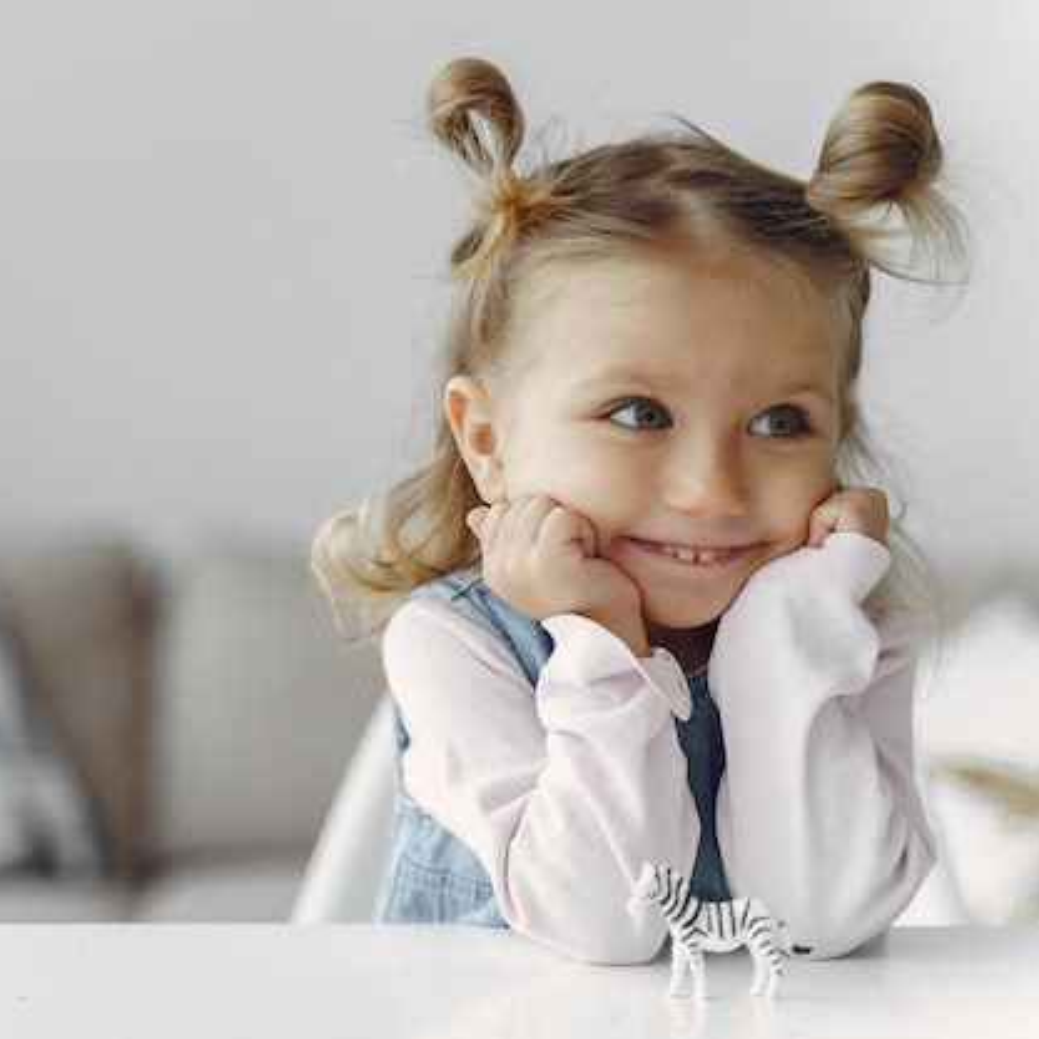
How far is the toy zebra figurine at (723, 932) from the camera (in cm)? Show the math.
Opposite edges: (645, 864), (773, 999)
Actual size ≈ 6.3 cm
Size in the image = √((773 - 645)² + (999 - 864)²) = 186 px
Focal length ≈ 1970 px
Depth = focal length × actual size / size in the image = 1970 × 6.3 / 186 = 66.7 cm
